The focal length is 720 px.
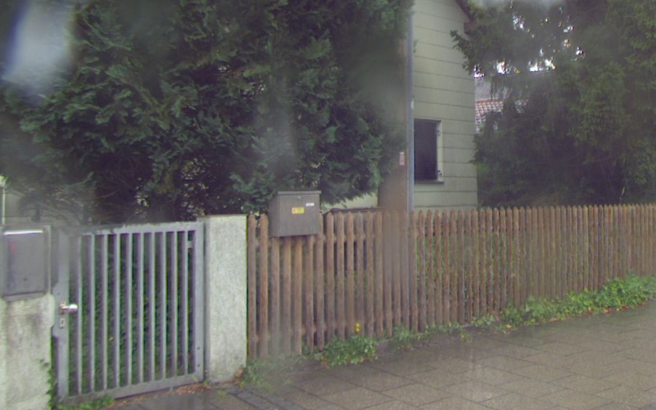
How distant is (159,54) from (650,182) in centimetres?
903

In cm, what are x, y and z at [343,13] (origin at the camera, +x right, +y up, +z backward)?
(12, 135, -525)

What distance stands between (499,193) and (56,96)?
40.2ft

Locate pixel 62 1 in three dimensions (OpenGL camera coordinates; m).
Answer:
(-1.67, 1.24, -4.64)

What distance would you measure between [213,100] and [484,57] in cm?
691

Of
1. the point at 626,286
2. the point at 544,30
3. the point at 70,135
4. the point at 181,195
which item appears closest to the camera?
the point at 70,135

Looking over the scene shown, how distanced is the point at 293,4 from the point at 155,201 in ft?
6.02

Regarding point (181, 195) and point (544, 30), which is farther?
point (544, 30)

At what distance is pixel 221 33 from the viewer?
4.78m

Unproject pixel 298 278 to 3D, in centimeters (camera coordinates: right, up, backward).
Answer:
(-25, -63, -649)

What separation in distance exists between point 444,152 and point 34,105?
9.50 m

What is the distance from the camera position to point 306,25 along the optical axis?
5174 millimetres

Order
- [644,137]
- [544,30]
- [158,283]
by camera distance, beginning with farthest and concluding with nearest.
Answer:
[544,30] > [644,137] > [158,283]

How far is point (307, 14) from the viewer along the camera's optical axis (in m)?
5.13

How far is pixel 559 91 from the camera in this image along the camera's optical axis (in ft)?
34.5

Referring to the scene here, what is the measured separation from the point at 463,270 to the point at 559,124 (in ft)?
17.2

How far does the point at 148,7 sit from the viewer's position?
4632 mm

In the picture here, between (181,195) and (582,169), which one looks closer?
(181,195)

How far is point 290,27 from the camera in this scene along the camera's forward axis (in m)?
5.15

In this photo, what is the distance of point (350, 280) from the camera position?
22.2 ft

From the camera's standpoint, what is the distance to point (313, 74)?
5229 millimetres

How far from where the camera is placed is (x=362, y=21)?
5.35m
